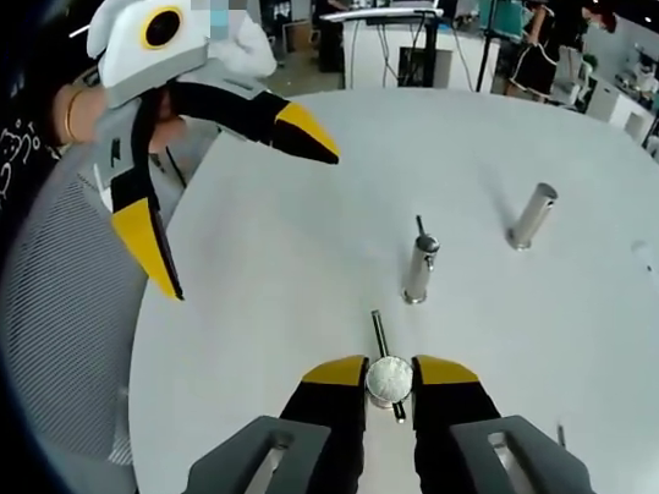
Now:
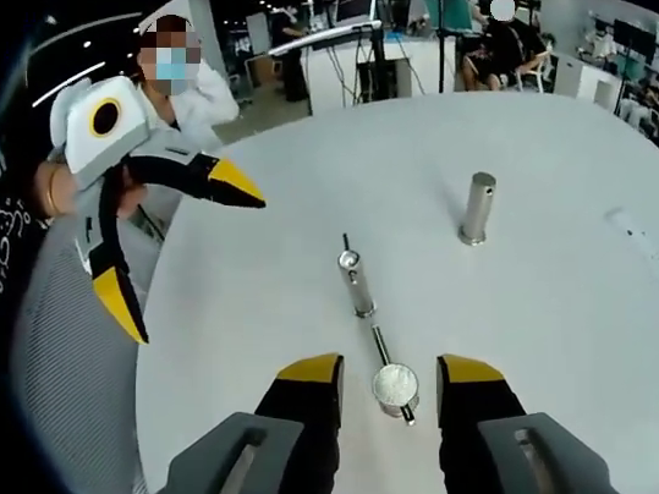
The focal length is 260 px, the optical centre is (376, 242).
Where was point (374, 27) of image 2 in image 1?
[437, 15]
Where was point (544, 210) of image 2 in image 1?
[581, 231]
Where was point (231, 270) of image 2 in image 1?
[266, 232]
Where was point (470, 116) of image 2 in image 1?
[518, 123]
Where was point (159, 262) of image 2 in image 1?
[177, 211]
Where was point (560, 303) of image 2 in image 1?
[586, 321]
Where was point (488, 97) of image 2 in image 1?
[534, 107]
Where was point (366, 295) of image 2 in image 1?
[426, 282]
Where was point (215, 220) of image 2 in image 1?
[250, 176]
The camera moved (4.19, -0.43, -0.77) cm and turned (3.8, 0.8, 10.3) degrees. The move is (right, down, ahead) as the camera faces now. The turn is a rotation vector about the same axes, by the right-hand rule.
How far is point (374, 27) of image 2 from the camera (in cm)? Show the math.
Same point in image 1: (437, 15)
Lens distortion: too large to triangulate
Depth by eye ≈ 42.7 cm
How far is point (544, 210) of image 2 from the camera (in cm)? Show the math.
Same point in image 1: (581, 231)
Lens distortion: too large to triangulate
Depth by eye ≈ 24.4 cm
